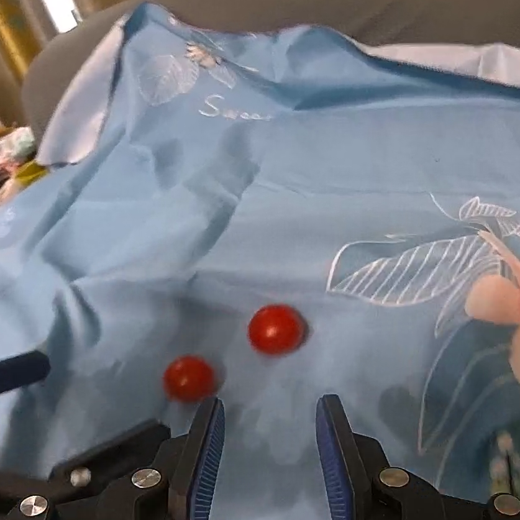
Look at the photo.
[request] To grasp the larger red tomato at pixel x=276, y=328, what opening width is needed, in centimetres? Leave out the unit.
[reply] 3.1
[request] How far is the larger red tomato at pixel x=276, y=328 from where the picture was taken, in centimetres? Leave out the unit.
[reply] 20.4
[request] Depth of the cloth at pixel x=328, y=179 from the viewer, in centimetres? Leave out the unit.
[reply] 29.6
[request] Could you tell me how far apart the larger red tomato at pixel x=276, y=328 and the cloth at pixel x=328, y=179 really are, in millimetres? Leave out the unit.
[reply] 153
